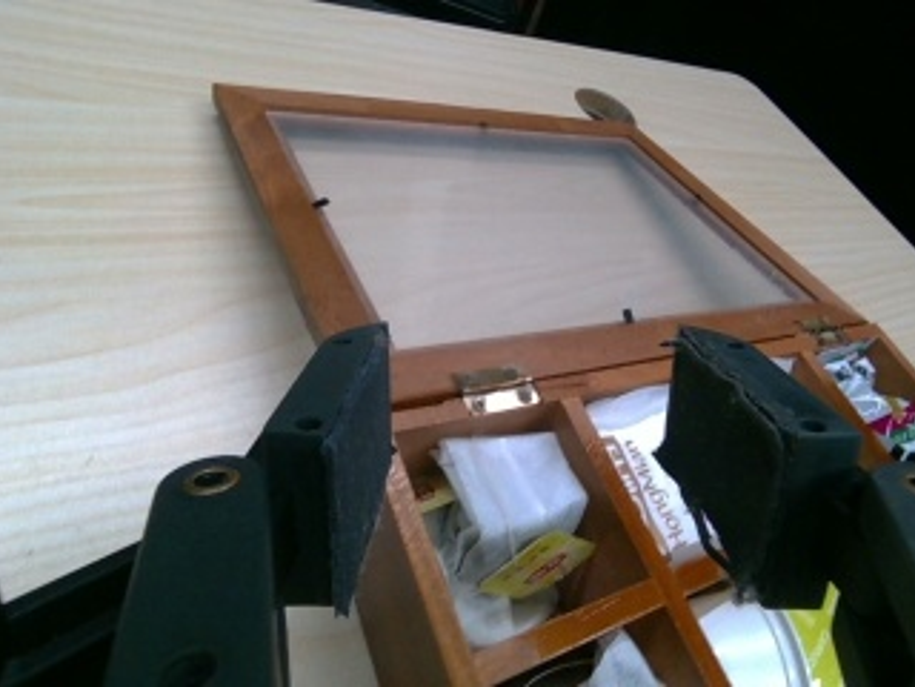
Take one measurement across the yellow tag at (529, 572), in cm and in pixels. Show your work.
Physical size ≈ 2.7 cm
Endpoints: (501, 594), (579, 535)
Size in pixels = sqrt((579 - 501)^2 + (594 - 535)^2) = 98 px
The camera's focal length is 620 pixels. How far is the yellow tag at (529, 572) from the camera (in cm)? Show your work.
Distance from the camera = focal length * physical size / size in pixels = 620 * 2.7 / 98 = 17.1 cm
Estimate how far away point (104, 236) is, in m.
0.223
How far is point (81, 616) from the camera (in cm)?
6.3
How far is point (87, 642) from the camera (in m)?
0.061
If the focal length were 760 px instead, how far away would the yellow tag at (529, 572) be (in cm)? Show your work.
Distance from the camera = focal length * physical size / size in pixels = 760 * 2.7 / 98 = 20.9 cm
